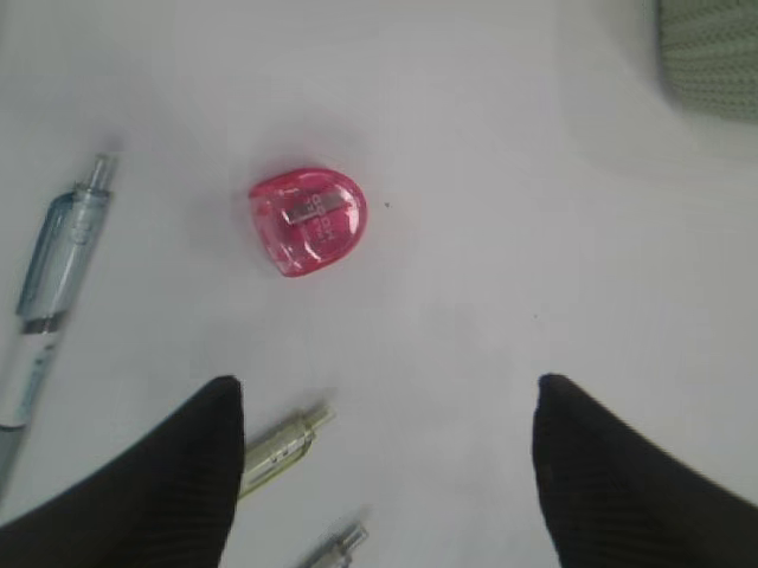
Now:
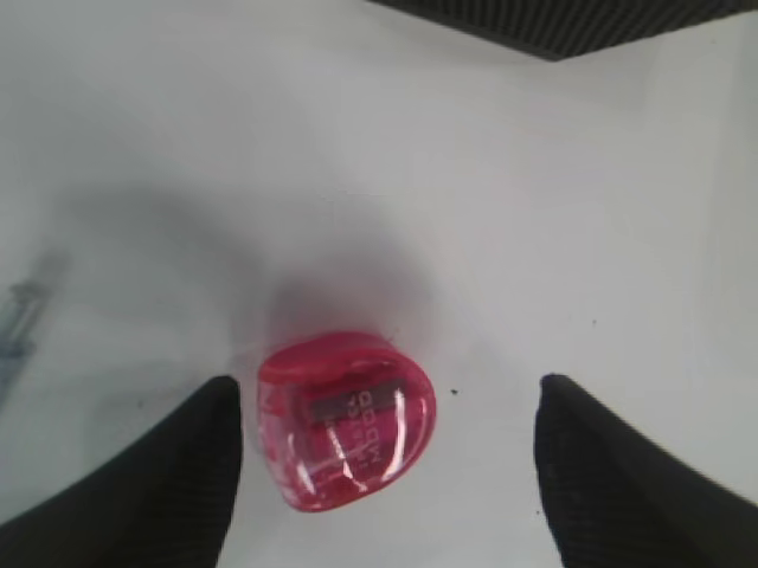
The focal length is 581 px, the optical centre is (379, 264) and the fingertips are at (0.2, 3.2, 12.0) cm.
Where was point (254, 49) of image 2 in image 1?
out of view
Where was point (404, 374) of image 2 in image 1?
[342, 186]
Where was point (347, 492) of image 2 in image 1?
[313, 264]
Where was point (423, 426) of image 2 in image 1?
[358, 219]
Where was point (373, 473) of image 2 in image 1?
[328, 251]
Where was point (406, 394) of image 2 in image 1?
[345, 198]
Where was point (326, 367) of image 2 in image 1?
[291, 184]
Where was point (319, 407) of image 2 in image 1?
[290, 209]
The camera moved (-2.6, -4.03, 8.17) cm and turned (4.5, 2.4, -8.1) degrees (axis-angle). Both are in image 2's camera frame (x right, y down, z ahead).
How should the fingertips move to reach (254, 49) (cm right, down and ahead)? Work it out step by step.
Same point in image 1: out of view, so can't triangulate
Depth ≈ 12.6 cm
Right of the camera = (x - centre x) × depth / focal length = (254 - 379) × 12.6 / 581 = -2.7 cm
Down from the camera = (y - centre y) × depth / focal length = (49 - 264) × 12.6 / 581 = -4.7 cm
Offset = (right, down, depth) - fingertips = (-2.7, -4.7, 12.6) - (0.2, 3.2, 12.0) = (-2.9, -7.9, 0.6) cm
Would closing now pinch that exact spot? no
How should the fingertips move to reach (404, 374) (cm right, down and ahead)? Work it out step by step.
Same point in image 1: (342, 186)
Lens distortion: small
Without the rotation = (342, 186) rotated by (-4.5, -2.4, 8.1) degrees = (326, 226)
Shift in y = 226 - 374 = -148 px
Pixels from centre = 226 - 264 = -38 px
Depth = (focal length × move down - pixels from centre × move ahead) / shift = (581 × (-4.03) - (-38) × 8.17) / (-148) = (-2341.43 - (-310.46)) / (-148) = -2030.97 / (-148) = 13.7 cm
Right of the camera = (x - centre x) × depth / focal length = (404 - 379) × 13.7 / 581 = 0.6 cm
Down from the camera = (y - centre y) × depth / focal length = (374 - 264) × 13.7 / 581 = 2.6 cm
Offset = (right, down, depth) - fingertips = (0.6, 2.6, 13.7) - (0.2, 3.2, 12.0) = (0.4, -0.6, 1.7) cm
Would closing now pinch that exact spot? no
